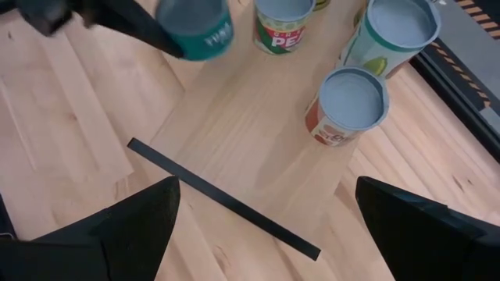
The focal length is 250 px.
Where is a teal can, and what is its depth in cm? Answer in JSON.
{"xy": [195, 20], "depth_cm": 20.6}
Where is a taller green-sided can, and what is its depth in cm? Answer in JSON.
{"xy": [400, 24], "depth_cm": 22.6}
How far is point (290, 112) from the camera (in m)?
0.286
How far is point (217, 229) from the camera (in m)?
0.391
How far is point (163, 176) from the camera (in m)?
0.410
